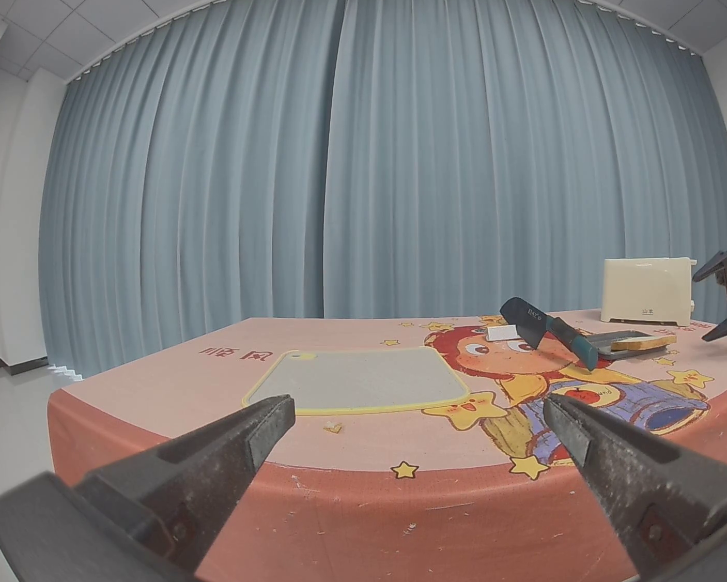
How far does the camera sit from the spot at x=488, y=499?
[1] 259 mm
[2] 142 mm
[2] 142 mm
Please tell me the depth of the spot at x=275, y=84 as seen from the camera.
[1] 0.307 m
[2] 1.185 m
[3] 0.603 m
[2] 1.185 m
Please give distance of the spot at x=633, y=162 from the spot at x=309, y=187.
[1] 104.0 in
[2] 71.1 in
[2] 71.1 in
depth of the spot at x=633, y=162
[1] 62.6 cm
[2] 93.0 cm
[2] 93.0 cm
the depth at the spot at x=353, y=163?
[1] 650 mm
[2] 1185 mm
[2] 1185 mm
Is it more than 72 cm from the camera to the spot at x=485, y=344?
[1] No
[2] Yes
[1] No
